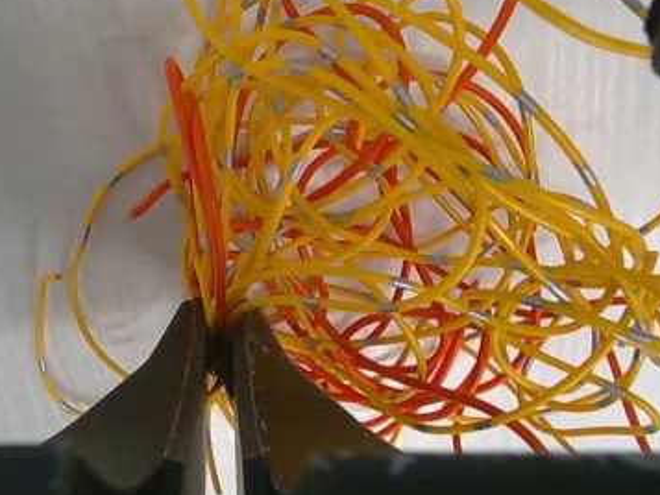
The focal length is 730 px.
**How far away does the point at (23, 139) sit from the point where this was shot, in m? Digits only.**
0.132

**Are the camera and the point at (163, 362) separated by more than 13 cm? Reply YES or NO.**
NO.

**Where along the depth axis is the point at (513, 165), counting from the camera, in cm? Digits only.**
16.0

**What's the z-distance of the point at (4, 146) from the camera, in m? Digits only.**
0.132

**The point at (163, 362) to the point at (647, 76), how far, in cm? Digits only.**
12.2

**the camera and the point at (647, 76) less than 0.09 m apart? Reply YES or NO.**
NO.

